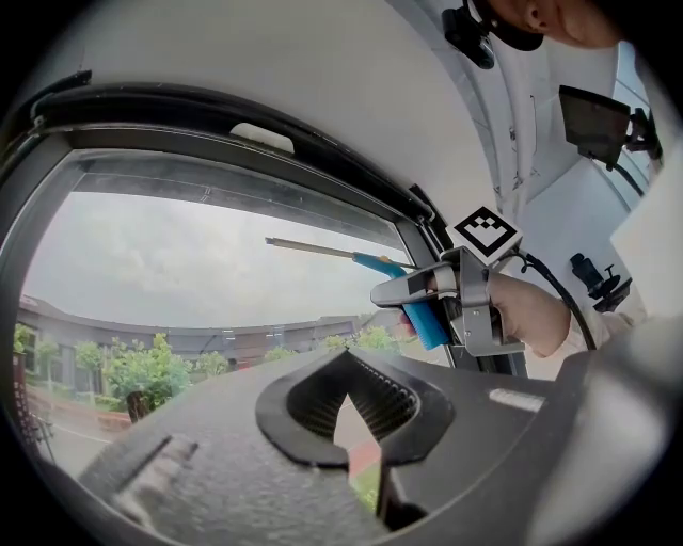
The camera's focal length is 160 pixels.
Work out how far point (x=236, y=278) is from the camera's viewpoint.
16.8 cm
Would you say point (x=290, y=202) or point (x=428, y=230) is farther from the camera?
point (x=428, y=230)
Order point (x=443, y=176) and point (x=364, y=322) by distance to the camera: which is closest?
point (x=364, y=322)
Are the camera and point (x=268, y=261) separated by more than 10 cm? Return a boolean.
true
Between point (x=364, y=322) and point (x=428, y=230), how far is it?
30.7 cm
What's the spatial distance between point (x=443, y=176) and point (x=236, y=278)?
61.7 cm
